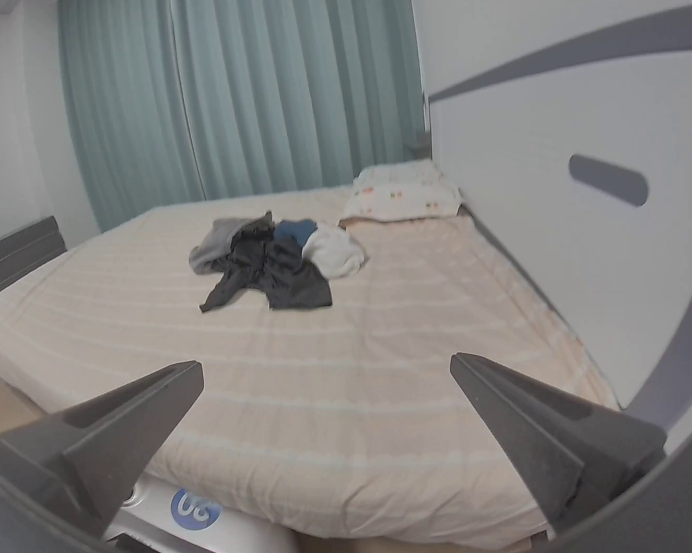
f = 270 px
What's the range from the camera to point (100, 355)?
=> Roughly 450 mm.
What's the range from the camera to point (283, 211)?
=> Roughly 1194 mm.
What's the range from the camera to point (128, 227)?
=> Roughly 1316 mm.
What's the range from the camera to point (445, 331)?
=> Roughly 467 mm.
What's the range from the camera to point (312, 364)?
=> Roughly 435 mm.
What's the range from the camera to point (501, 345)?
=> Roughly 416 mm.
